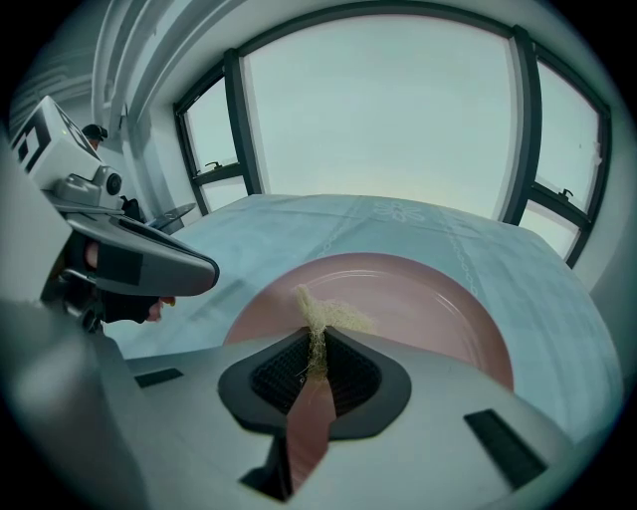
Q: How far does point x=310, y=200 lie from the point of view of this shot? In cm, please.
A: About 52.4cm
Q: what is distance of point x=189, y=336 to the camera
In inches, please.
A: About 5.5in
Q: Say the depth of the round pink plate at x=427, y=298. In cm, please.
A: About 14.9cm
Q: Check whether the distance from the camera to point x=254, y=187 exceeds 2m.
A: No
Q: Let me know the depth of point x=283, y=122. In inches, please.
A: About 29.4in
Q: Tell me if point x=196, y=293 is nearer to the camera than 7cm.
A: No
